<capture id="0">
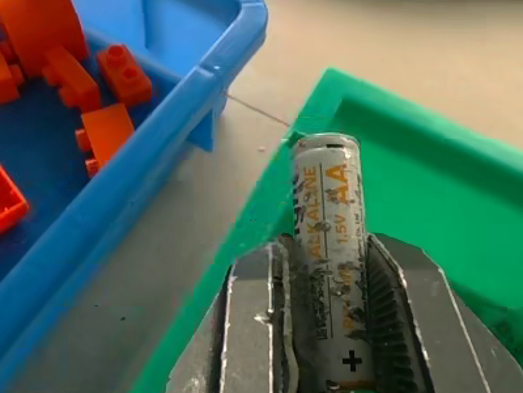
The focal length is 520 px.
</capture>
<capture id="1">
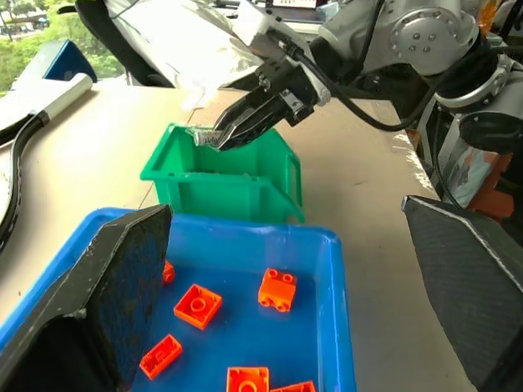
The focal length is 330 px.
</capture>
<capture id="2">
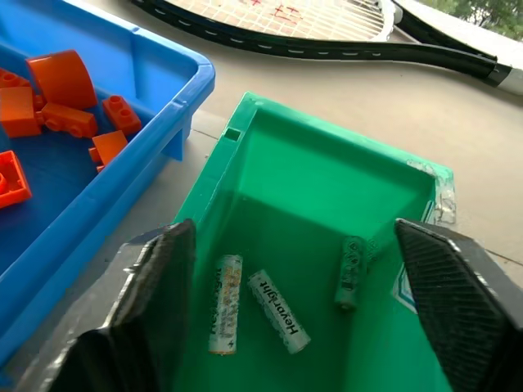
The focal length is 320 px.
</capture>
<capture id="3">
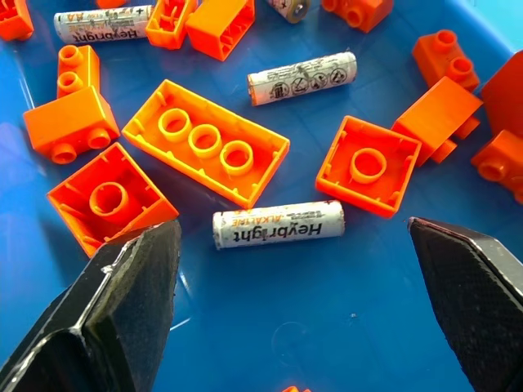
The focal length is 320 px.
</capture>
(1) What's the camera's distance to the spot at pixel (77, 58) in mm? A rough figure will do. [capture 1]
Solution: Maybe 1140 millimetres.
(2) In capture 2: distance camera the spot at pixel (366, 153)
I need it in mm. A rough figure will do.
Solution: It's about 175 millimetres away.
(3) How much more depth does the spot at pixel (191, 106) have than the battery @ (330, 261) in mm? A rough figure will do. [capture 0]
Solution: By about 86 millimetres.
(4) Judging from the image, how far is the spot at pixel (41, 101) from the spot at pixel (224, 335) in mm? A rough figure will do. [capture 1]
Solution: The distance is about 574 millimetres.
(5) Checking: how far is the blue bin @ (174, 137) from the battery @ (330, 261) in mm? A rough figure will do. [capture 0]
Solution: Straight line: 96 millimetres.
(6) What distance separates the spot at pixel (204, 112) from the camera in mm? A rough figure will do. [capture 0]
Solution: The depth is 186 millimetres.
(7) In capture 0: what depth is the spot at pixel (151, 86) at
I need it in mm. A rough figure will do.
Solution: 235 millimetres, roughly.
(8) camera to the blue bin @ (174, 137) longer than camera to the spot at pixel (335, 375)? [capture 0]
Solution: Yes
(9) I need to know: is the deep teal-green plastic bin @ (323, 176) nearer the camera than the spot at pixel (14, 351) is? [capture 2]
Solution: No
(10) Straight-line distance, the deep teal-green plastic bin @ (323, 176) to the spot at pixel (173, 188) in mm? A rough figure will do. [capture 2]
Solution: Straight line: 105 millimetres.
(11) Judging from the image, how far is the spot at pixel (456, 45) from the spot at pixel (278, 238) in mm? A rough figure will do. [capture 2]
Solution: About 351 millimetres apart.
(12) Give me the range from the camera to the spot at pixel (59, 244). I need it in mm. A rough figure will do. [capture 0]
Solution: Roughly 145 millimetres from the viewpoint.
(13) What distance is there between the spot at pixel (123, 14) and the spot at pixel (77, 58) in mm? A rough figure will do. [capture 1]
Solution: Around 308 millimetres.
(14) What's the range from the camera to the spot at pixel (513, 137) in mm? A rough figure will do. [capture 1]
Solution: The camera is 319 millimetres from the spot at pixel (513, 137).
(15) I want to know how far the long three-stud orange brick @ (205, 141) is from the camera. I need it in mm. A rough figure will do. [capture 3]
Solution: The depth is 133 millimetres.
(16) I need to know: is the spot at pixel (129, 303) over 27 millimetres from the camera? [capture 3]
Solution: Yes
